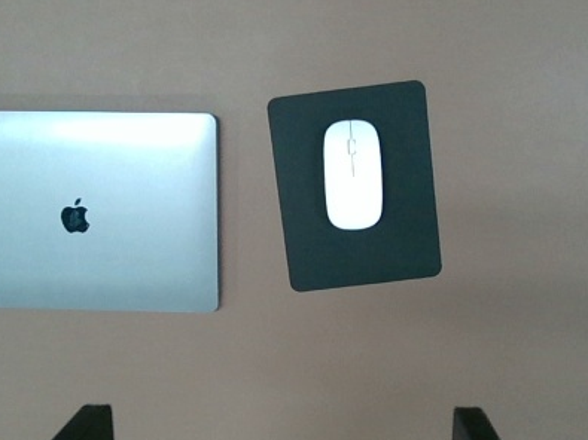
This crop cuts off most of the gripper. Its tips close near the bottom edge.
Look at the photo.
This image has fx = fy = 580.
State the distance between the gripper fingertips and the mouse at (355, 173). 0.438 m
